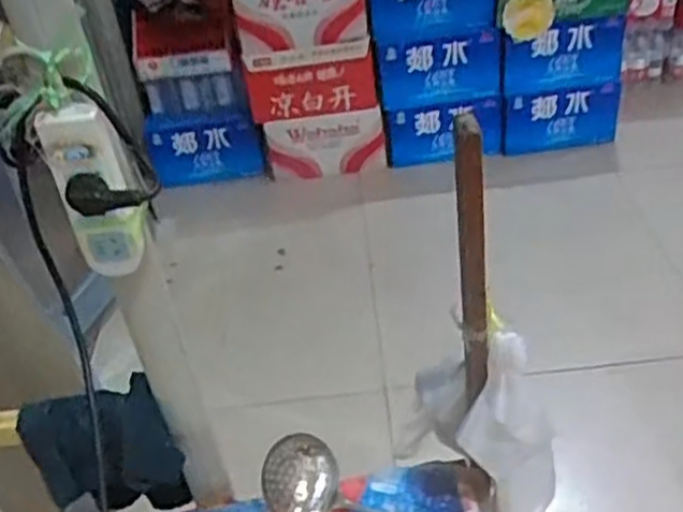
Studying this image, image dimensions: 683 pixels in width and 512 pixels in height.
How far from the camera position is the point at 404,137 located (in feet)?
8.240

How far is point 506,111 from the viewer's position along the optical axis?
7.993 ft

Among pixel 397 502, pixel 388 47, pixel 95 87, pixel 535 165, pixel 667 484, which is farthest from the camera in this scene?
pixel 535 165

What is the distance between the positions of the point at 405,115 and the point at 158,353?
1718 mm

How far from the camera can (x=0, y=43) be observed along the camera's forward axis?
2.072ft

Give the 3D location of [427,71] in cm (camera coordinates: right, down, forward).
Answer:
(26.4, -56.3, 235.4)

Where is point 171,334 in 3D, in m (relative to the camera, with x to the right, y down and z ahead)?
(-0.186, 0.086, 0.844)

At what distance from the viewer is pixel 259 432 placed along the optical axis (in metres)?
1.750

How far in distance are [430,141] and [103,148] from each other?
1948 mm

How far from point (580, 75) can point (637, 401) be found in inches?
57.35

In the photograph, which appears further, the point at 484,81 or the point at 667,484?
the point at 484,81

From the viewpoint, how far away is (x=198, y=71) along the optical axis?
236.8cm

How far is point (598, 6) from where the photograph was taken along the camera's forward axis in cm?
263.4

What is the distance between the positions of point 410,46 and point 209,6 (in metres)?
0.592

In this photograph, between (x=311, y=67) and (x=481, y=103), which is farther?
(x=481, y=103)

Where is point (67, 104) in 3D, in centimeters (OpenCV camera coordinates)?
(-23.0, -12.7, 64.8)

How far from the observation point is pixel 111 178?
68.3 centimetres

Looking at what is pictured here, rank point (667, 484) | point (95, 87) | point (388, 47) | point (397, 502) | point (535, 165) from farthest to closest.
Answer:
point (535, 165), point (388, 47), point (667, 484), point (397, 502), point (95, 87)

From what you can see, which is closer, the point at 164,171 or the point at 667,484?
the point at 667,484

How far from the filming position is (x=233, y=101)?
244.1 cm

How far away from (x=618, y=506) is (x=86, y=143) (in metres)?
1.335

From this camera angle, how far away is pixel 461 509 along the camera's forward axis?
97.8cm

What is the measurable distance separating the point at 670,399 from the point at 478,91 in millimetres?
1249
